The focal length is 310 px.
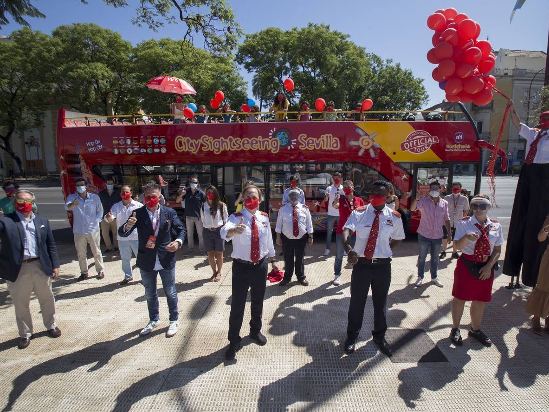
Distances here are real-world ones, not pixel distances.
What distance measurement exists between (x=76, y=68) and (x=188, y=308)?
1017 inches

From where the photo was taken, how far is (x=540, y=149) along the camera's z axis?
4.72m

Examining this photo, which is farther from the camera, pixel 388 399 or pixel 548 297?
pixel 548 297

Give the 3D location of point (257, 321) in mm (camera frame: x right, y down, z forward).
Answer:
(-223, 1514, 4041)

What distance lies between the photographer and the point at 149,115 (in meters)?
7.79

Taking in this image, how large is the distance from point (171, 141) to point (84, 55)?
22.6 m

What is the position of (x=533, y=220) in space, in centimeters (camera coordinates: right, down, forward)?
(426, 24, 495)

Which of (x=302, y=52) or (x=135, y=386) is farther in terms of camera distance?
(x=302, y=52)

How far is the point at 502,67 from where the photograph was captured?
42.1 meters

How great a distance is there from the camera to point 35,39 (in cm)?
2503

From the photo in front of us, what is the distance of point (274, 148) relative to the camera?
8092 millimetres

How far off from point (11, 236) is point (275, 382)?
3.65 m

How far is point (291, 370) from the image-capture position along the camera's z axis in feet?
11.6

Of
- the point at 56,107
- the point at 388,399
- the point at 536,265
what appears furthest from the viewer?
the point at 56,107

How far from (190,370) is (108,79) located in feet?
85.9

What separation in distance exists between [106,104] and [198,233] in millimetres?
23793

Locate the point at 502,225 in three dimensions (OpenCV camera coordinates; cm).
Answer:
(813, 69, 1078)

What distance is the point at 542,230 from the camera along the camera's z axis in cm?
403

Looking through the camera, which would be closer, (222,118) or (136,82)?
(222,118)

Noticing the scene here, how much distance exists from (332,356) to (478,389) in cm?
156

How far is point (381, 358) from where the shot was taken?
12.2 ft

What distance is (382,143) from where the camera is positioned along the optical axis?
312 inches

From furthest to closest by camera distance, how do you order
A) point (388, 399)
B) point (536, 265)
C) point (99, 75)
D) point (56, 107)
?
point (56, 107) > point (99, 75) > point (536, 265) > point (388, 399)
